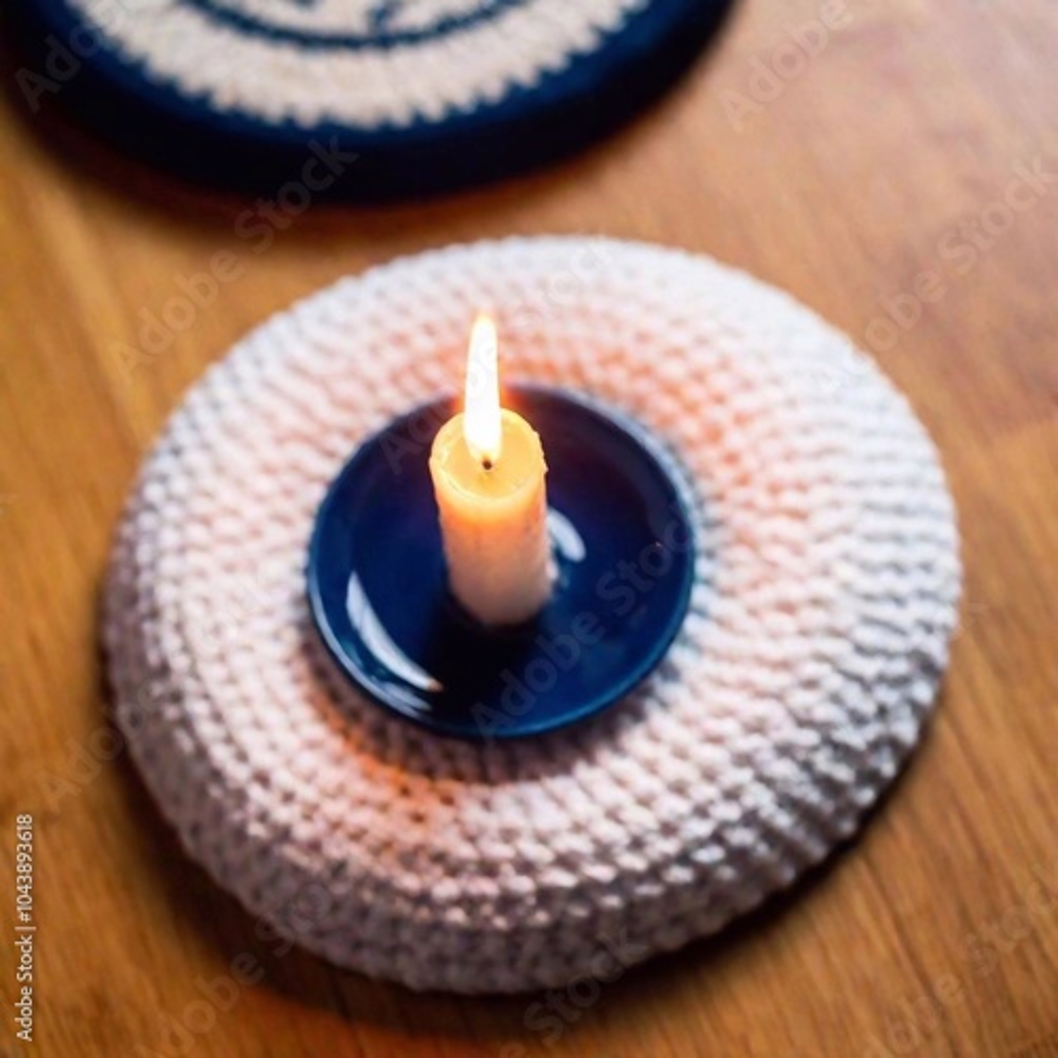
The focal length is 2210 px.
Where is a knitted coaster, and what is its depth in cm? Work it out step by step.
Position in the image: (599, 786)
Opposite edges: (130, 741), (949, 506)
Apparent size = √((949 - 130)² + (741 - 506)²) = 852 px
Real size ≈ 20.2 cm
Depth = focal length · real size / apparent size = 2210 · 20.2 / 852 = 52.4 cm
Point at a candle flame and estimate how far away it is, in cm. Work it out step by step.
Position in the image: (483, 394)
Opposite edges: (483, 314), (487, 468)
Apparent size = √((487 - 483)² + (468 - 314)²) = 154 px
Real size ≈ 3.3 cm
Depth = focal length · real size / apparent size = 2210 · 3.3 / 154 = 47.4 cm
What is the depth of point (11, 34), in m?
0.651
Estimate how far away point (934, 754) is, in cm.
54.2
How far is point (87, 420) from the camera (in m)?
0.594
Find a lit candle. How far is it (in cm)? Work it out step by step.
Position in the image: (491, 498)
Opposite edges: (477, 320), (504, 623)
Apparent size = √((504 - 477)² + (623 - 320)²) = 304 px
Real size ≈ 6.7 cm
Depth = focal length · real size / apparent size = 2210 · 6.7 / 304 = 48.7 cm
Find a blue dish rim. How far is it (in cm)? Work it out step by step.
Position in the image: (576, 714)
Opposite edges: (314, 629), (690, 511)
Apparent size = √((690 - 314)² + (629 - 511)²) = 394 px
Real size ≈ 9.6 cm
Depth = focal length · real size / apparent size = 2210 · 9.6 / 394 = 53.8 cm
